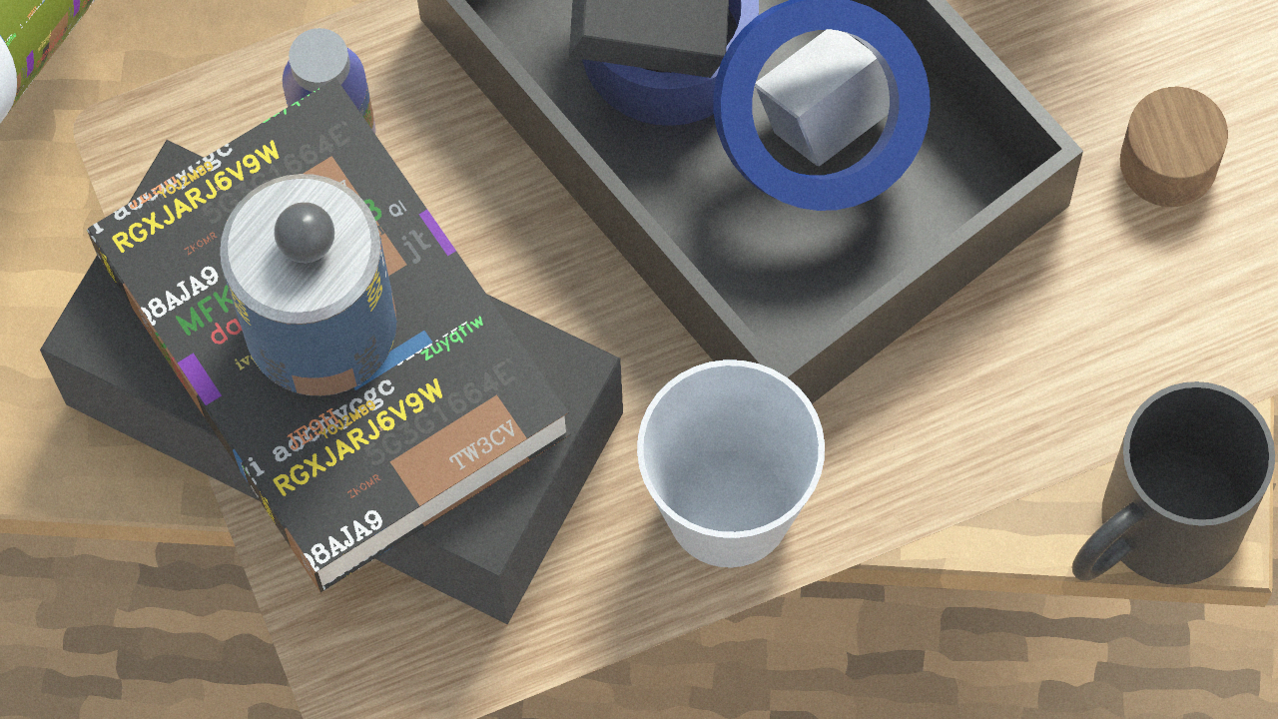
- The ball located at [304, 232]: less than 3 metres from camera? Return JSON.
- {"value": true}
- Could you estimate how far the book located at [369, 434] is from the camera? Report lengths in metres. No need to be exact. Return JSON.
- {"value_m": 1.8}
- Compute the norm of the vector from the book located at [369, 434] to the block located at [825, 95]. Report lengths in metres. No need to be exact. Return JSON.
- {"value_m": 0.3}
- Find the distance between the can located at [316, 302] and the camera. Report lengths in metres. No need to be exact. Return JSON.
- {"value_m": 1.7}
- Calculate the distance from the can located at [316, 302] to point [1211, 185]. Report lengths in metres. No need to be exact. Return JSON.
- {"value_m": 0.5}
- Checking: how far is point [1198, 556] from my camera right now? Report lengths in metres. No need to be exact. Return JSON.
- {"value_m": 1.9}
